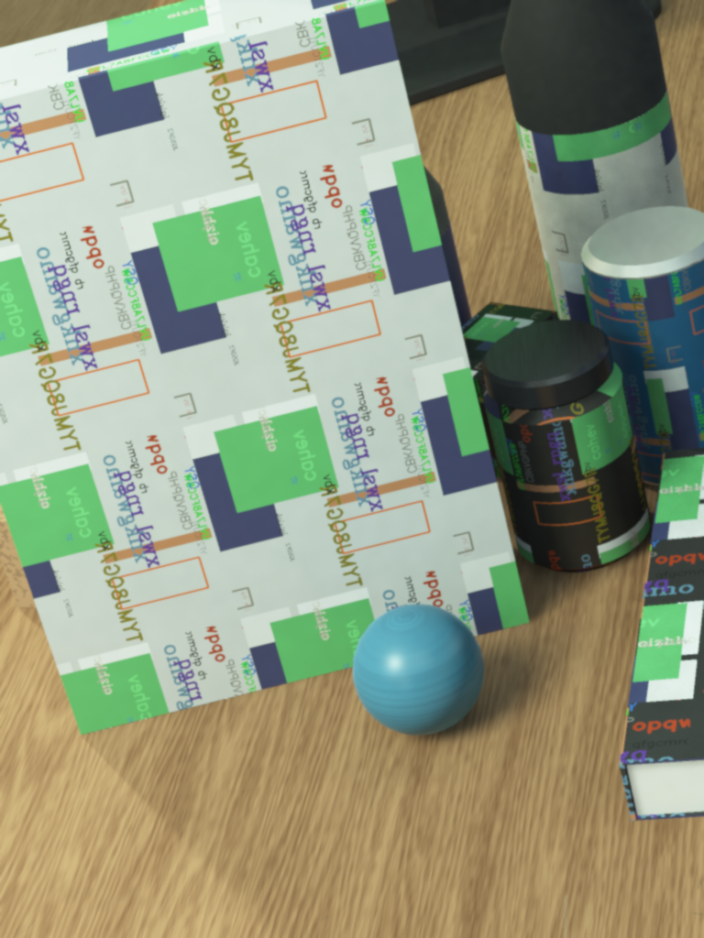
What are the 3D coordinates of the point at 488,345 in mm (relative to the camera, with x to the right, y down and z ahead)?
(67, -61, 1289)

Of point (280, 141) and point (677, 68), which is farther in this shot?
point (677, 68)

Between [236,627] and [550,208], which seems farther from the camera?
[550,208]

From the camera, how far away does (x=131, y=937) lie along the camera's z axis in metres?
1.05

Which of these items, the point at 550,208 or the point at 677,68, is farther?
the point at 677,68

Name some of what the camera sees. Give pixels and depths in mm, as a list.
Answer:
- jar [565, 445]: 1164 mm

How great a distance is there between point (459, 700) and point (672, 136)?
33.8 centimetres

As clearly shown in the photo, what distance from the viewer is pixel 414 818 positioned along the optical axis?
1.08m

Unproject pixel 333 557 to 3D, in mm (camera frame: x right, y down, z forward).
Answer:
(-8, 39, 1152)

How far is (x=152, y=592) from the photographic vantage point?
115.1cm

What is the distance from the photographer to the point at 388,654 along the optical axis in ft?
3.60

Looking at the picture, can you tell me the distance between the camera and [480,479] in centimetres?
114.0

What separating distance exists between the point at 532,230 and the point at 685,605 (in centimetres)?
45.6

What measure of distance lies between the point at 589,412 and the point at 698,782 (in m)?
0.20

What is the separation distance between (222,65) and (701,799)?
1.143ft

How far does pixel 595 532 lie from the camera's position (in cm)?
118.9

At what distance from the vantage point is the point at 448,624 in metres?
1.10

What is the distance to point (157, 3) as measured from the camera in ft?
6.58
